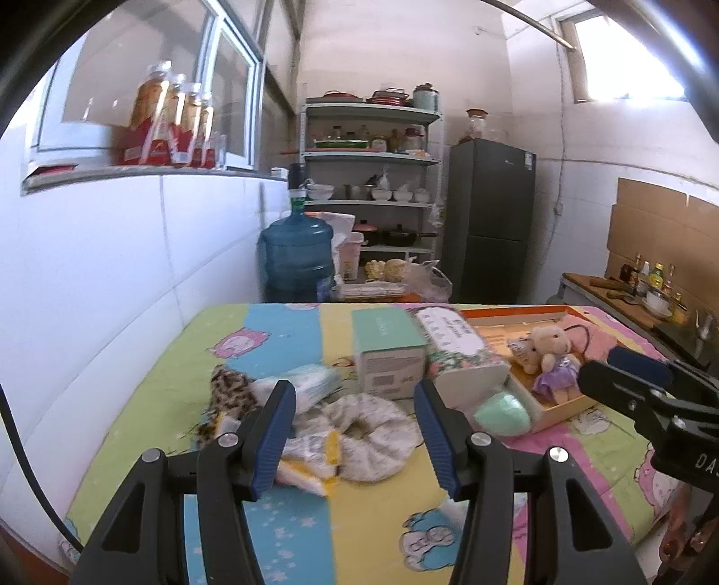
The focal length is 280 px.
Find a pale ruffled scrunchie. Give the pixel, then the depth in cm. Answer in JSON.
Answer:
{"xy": [371, 423], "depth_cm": 22.7}

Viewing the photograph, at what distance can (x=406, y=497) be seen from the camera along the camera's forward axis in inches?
6.99

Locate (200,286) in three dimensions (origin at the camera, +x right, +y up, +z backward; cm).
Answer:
(-31.1, 5.6, -48.6)

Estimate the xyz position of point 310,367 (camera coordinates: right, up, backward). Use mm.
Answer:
(-46, -52, -265)

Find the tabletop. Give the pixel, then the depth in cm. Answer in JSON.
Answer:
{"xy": [288, 536], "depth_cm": 14.4}

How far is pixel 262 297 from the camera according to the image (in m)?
0.975

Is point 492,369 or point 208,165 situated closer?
point 492,369

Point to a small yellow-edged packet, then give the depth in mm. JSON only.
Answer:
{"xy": [315, 459], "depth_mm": 186}

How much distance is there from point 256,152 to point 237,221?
536 millimetres

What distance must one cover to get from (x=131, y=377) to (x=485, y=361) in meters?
0.415

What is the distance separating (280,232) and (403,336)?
0.784 m

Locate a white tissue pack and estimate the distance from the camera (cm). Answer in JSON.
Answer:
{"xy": [315, 383], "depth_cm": 23.7}

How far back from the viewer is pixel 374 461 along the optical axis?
0.198 metres

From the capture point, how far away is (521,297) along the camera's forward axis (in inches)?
83.53

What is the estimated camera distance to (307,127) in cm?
181.3

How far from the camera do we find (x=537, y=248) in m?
1.874

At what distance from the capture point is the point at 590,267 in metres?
1.334

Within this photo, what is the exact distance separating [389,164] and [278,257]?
1523mm

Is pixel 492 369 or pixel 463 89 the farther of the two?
pixel 463 89

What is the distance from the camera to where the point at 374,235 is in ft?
6.642

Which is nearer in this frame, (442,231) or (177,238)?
(177,238)
